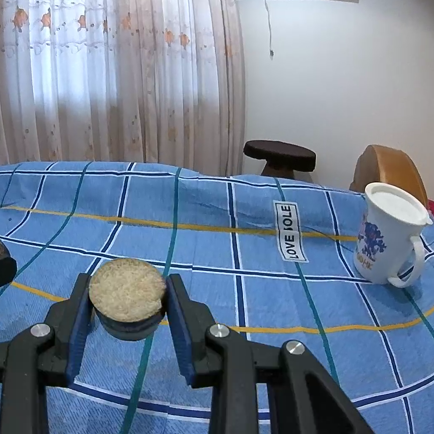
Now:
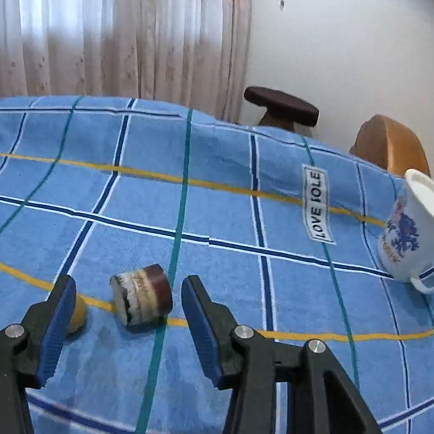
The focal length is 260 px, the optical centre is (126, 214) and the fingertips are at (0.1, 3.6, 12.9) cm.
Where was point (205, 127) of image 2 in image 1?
[190, 181]
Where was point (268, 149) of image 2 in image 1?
[243, 192]
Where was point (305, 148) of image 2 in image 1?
[277, 187]
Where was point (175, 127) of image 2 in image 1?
[165, 183]
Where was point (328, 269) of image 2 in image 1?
[300, 280]
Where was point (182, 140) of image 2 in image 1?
[171, 193]
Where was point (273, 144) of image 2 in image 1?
[248, 187]
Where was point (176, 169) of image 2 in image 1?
[168, 217]
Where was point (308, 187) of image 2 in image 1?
[280, 219]
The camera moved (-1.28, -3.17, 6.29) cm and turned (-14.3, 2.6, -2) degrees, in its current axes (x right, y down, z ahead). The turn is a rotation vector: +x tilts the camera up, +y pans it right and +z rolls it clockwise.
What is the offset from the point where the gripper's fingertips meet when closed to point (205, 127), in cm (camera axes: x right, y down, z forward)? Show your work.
Match in image 1: (190, 181)
Lens distortion: too large to triangulate
Estimated depth: about 27.1 cm
Right of the camera: about 8.9 cm
Down from the camera: about -9.8 cm
From the fingertips = (right, down, depth) - fingertips = (8.9, -9.8, 27.1) - (0.1, 3.6, 12.9) = (8.8, -13.4, 14.2) cm
Is that point where the fingertips would close? no
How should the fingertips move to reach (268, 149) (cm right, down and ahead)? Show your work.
Match in image 1: (243, 192)
Lens distortion: too large to triangulate
Estimated depth: about 25.1 cm
Right of the camera: about 15.8 cm
Down from the camera: about -7.2 cm
From the fingertips = (right, down, depth) - fingertips = (15.8, -7.2, 25.1) - (0.1, 3.6, 12.9) = (15.7, -10.8, 12.2) cm
Is that point where the fingertips would close? no
